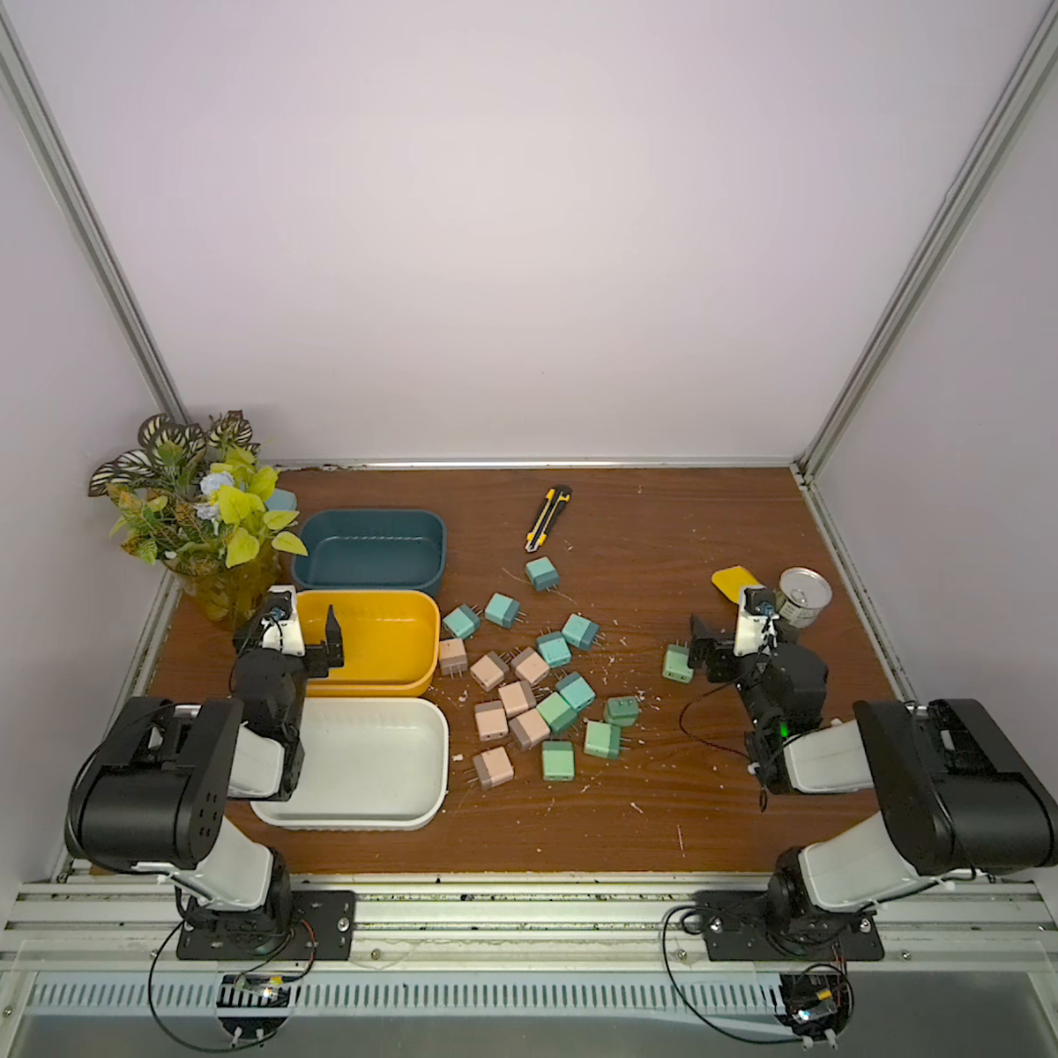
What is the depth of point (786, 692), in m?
0.709
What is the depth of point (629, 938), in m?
0.746
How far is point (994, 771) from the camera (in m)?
0.469
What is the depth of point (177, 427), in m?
0.939
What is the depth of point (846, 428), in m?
1.150
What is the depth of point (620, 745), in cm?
86.1
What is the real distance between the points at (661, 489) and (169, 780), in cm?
96.9
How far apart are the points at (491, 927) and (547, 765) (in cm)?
19.6
